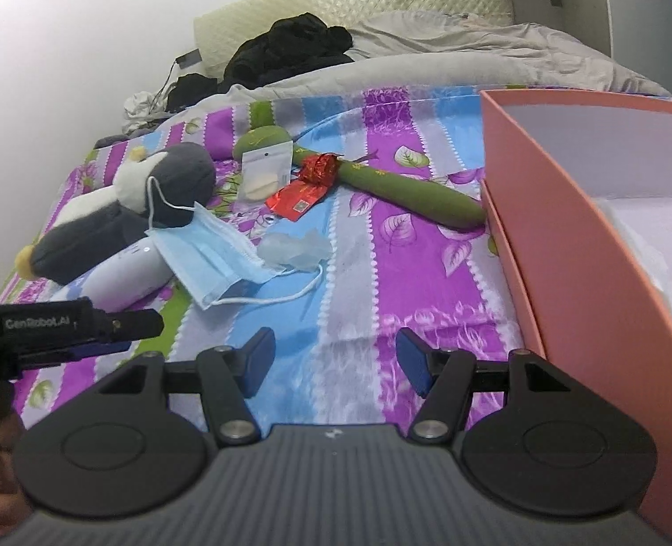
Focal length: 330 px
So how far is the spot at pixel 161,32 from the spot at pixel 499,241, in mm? Around 2254mm.
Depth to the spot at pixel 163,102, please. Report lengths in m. Around 1.471m.
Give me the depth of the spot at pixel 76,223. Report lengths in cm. Around 31.5cm.
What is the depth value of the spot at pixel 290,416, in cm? Around 18.7cm.
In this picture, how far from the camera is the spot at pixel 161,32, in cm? Around 142.6cm.
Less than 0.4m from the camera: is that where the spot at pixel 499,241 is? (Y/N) Y.
